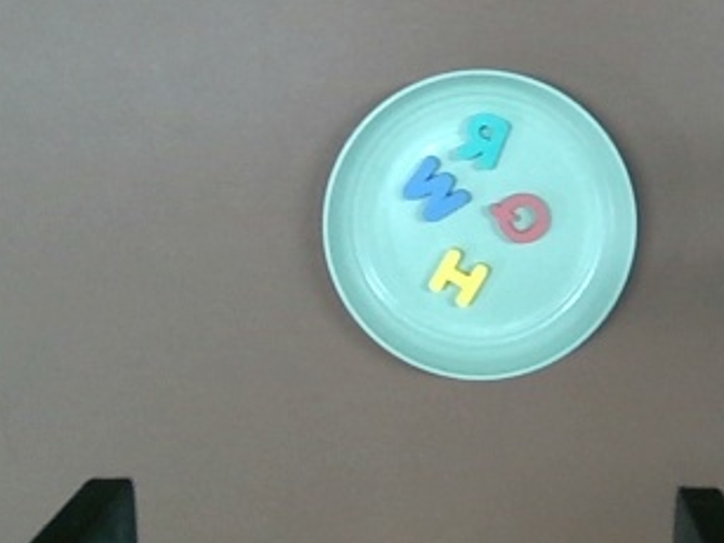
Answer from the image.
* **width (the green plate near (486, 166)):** 20.0 cm
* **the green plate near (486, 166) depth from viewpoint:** 60.0 cm
